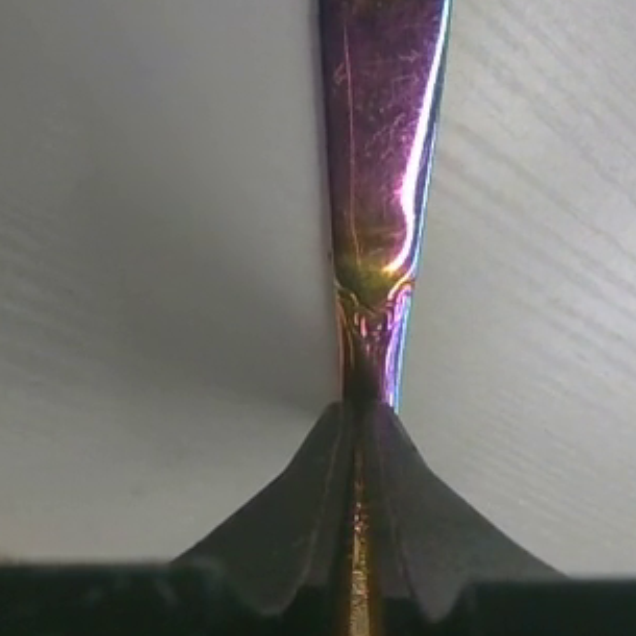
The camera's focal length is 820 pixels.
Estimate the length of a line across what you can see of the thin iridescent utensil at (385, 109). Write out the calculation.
Real size ≈ 1.6 cm
Edge pixels: (326, 109), (436, 110)
Size in the image = √((436 − 326)² + (110 − 109)²) = 110 px
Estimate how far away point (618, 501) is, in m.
0.18
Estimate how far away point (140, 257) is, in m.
0.13
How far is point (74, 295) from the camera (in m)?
0.13
